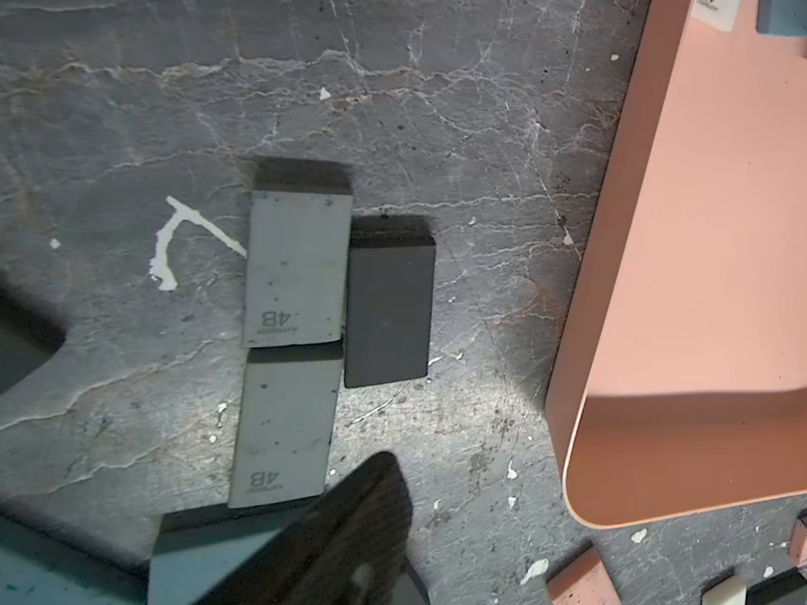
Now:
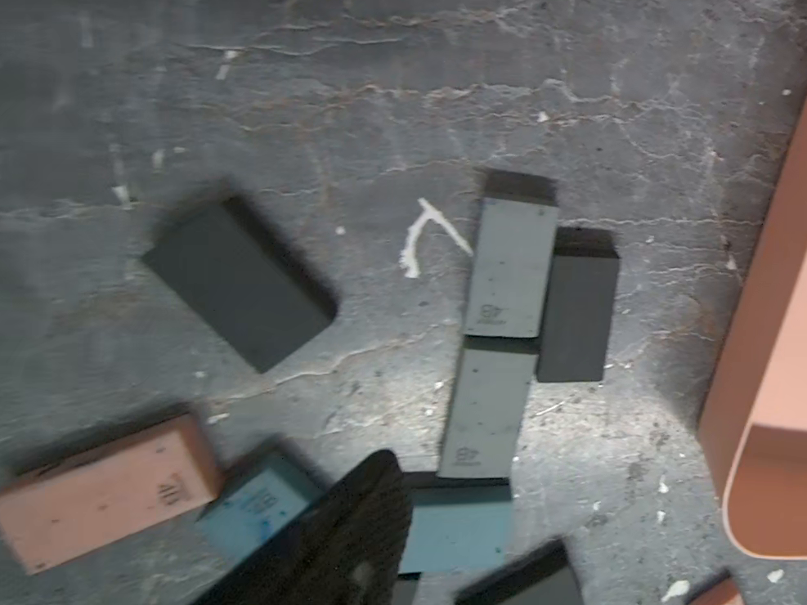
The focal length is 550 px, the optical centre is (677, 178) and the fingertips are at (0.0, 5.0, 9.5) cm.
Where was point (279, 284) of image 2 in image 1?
out of view
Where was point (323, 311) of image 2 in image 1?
[38, 343]
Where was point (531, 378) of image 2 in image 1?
[339, 385]
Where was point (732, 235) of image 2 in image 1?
[566, 209]
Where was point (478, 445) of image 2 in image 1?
[278, 467]
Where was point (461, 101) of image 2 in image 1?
[211, 79]
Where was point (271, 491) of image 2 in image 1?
out of view
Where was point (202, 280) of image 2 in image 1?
out of view
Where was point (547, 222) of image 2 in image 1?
[338, 213]
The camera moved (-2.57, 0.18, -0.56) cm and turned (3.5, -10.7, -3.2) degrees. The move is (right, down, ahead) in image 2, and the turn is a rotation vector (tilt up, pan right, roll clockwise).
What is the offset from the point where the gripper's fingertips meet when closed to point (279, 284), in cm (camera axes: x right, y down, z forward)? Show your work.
In image 1: out of view, so can't triangulate
Estimated depth ~ 15.9 cm
Right of the camera ~ -11.5 cm
Down from the camera ~ 2.9 cm
Offset = (right, down, depth) - fingertips = (-11.5, 2.9, 15.9) - (0.0, 5.0, 9.5) = (-11.5, -2.1, 6.4) cm
Between the fingers? no
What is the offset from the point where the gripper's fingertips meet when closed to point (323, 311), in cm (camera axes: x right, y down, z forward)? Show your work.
In image 1: (38, 343)
Lens distortion: small
Without the rotation = (38, 343) rotated by (-3.5, 10.7, 3.2) degrees = (223, 321)
Disparity in x = 223 - 323 = -100 px
Pixels from centre = 223 - 677 = -454 px
Depth = (focal length * move right - pixels from centre * move ahead) / disparity = (550 * (-2.57) - (-454) * (-0.56)) / (-100) = (-1413.5 - 254.24) / (-100) = -1667.74 / (-100) = 16.7 cm
Right of the camera ~ -10.8 cm
Down from the camera ~ 3.8 cm
Offset = (right, down, depth) - fingertips = (-10.8, 3.8, 16.7) - (0.0, 5.0, 9.5) = (-10.8, -1.2, 7.2) cm
Between the fingers? no
